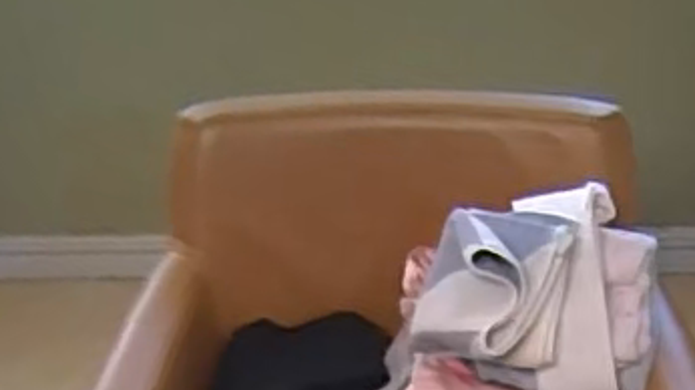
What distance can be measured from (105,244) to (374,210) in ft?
4.45

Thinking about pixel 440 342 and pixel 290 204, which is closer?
pixel 440 342

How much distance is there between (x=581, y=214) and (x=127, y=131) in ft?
4.96

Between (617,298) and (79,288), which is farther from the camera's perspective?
(79,288)

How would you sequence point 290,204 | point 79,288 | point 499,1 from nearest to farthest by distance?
point 290,204
point 499,1
point 79,288

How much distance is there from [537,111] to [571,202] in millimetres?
173

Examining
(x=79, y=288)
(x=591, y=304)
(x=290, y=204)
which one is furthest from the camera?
(x=79, y=288)

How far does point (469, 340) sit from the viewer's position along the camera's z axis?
3.964 feet

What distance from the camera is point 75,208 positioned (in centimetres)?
260.7

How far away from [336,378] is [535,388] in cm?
31.8

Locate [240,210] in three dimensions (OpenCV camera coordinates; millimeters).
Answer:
(-135, 19, 1440)

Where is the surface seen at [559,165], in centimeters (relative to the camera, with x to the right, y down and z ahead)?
(26.6, -3.7, 141.7)

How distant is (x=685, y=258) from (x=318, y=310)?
126.0 cm

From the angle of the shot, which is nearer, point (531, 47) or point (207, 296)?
point (207, 296)

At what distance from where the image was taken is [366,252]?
1.46 meters

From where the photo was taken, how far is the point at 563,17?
236.3 cm

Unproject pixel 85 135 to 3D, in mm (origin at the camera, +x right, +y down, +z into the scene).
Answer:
(-580, -131, 2554)

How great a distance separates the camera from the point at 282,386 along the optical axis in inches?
58.41

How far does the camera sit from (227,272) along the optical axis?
1459mm

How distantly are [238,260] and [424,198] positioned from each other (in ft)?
0.82

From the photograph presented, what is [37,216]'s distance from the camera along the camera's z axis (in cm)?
258.4

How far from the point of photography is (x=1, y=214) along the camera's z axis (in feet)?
8.41

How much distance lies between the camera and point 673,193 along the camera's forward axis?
8.019 feet
